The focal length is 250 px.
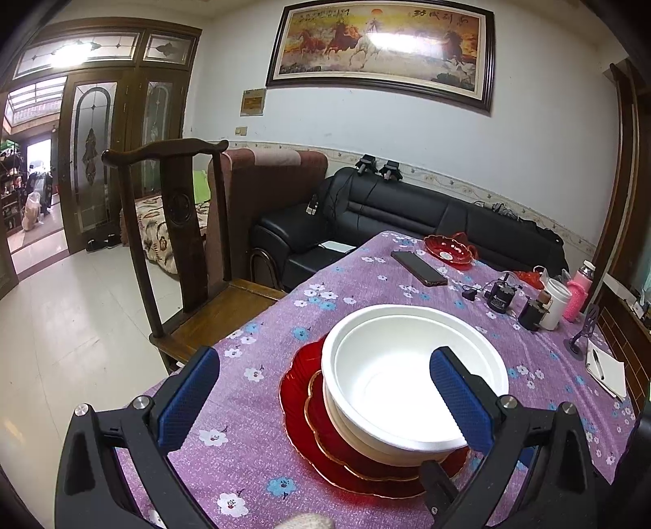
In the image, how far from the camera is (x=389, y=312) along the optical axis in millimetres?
231

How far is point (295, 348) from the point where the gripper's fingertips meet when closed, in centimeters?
18.5

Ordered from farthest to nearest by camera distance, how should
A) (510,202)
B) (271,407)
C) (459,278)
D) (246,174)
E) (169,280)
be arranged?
(169,280) → (510,202) → (246,174) → (459,278) → (271,407)

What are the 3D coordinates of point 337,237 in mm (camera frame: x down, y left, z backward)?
(-246, -86, -1662)

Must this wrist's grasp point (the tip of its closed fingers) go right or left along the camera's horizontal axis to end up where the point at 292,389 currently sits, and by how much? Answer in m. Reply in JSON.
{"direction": "left", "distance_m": 0.029}

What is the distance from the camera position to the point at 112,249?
5.977ft

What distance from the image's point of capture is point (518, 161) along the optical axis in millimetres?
1233

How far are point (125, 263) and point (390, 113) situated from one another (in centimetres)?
250.4

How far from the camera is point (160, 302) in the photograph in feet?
4.606

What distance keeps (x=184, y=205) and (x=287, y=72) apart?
1.950 meters

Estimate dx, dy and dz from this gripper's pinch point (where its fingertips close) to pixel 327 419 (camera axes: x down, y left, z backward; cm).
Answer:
(9.8, -0.3, -7.1)

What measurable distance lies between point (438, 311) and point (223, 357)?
0.792 feet

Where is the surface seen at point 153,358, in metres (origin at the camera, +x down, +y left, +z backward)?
(0.437, 0.885, -1.019)

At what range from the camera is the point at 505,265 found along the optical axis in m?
1.290

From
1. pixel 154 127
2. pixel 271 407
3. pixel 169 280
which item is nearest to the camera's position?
pixel 271 407

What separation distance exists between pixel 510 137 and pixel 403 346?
6.126 feet

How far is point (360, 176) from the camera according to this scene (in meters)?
1.640

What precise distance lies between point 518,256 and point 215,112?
10.341ft

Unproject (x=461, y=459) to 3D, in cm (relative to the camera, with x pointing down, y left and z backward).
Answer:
(16.6, -12.2, -15.3)

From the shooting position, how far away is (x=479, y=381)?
7.4 centimetres

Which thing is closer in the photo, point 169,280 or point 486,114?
point 486,114

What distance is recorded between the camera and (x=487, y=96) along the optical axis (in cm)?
113.4

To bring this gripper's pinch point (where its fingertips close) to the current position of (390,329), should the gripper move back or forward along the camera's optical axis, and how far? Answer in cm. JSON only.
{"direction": "forward", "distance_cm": 10.0}

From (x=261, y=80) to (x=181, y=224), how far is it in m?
2.123

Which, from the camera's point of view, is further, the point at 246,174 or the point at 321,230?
the point at 321,230

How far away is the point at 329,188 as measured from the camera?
1.702 m

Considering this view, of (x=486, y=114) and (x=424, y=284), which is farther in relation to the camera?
(x=486, y=114)
